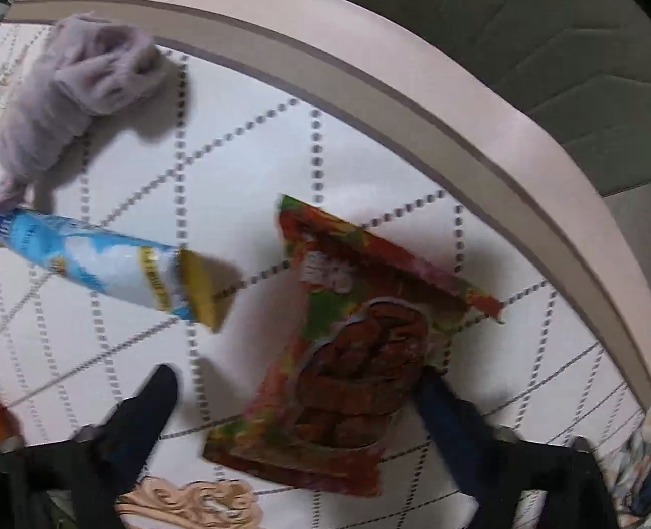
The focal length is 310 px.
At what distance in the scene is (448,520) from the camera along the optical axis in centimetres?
15.4

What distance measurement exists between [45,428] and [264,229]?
25.8 centimetres

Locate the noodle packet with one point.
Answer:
(348, 359)

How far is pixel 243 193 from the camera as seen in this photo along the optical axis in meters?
0.115

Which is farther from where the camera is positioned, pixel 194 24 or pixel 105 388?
pixel 105 388

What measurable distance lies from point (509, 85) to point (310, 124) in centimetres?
9.0

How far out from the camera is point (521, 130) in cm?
10.7

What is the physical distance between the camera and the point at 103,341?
0.428 feet

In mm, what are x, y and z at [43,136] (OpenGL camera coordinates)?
(-112, 56, -79)

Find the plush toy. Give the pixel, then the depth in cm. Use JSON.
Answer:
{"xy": [75, 86], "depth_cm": 6.6}

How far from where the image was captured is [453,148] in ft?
0.361

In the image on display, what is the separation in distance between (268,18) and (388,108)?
2.53 inches

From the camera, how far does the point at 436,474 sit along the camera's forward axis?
0.467 feet

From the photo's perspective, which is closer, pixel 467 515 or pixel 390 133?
pixel 390 133

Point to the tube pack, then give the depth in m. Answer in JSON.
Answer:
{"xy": [96, 258], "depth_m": 0.093}

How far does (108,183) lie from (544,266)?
0.204 meters

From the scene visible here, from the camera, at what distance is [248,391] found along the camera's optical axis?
13.2cm

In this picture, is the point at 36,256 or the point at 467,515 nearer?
the point at 36,256

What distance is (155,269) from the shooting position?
9.3 centimetres

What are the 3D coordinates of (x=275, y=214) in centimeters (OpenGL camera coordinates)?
(-1.9, 1.9, -11.6)
